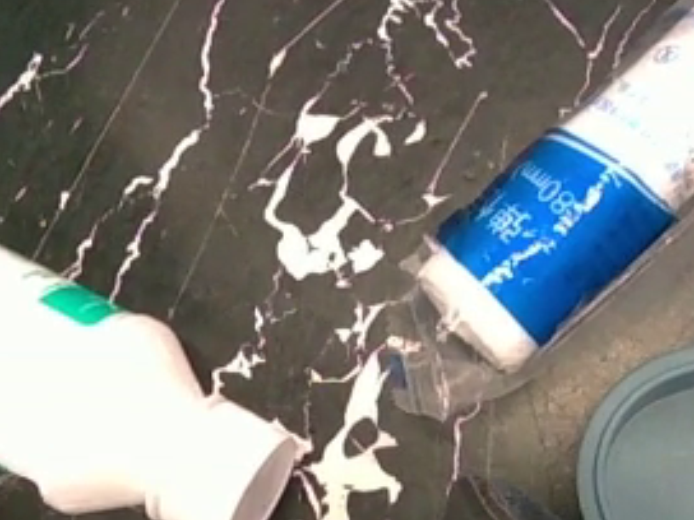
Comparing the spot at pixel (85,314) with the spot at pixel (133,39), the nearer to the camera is the spot at pixel (85,314).
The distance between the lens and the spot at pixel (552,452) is 21.3 cm.
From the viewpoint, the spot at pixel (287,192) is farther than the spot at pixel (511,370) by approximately 4.3 cm.
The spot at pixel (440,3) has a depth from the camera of 24.1 cm.
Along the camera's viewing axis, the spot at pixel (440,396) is 19.0 cm out.
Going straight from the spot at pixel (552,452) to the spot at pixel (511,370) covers 2.8 cm.
